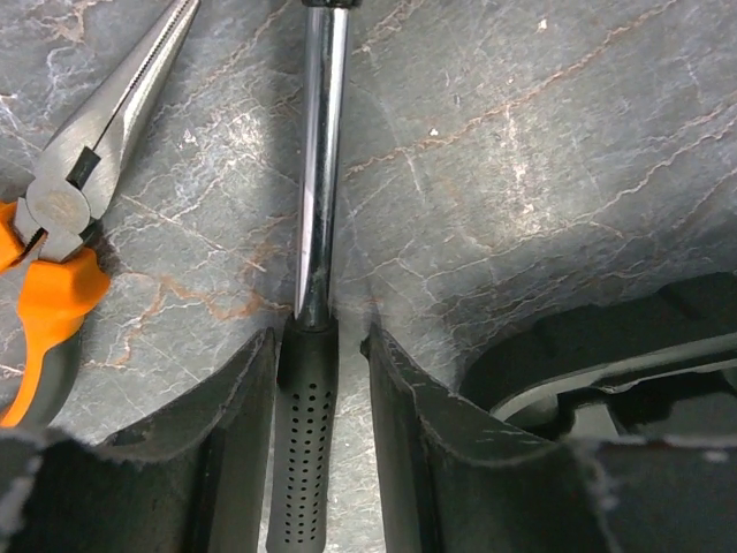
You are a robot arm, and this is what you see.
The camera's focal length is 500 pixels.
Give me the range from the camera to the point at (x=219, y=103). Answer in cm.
Close to 11.9cm.
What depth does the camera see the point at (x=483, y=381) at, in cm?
Its depth is about 13.6cm.
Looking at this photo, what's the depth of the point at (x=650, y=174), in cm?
Around 13.0cm.
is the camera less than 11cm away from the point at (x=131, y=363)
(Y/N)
N.
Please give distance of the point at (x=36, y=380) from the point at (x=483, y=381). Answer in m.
Straight line: 0.127m.
